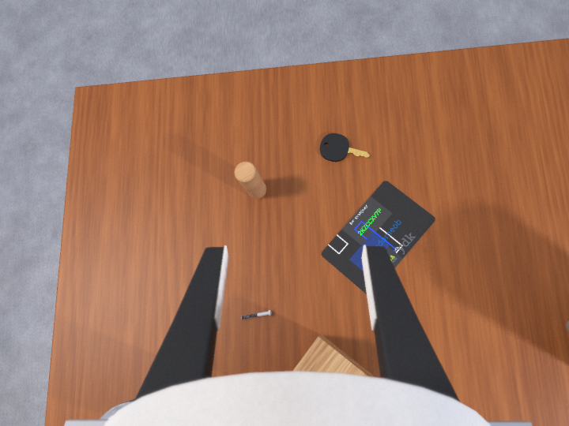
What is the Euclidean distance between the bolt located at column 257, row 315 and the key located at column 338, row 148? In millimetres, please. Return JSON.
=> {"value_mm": 160}
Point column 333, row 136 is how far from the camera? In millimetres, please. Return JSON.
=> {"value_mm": 408}
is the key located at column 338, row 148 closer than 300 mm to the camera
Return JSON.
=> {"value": false}
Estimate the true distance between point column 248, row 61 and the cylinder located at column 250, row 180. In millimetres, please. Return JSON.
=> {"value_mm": 857}
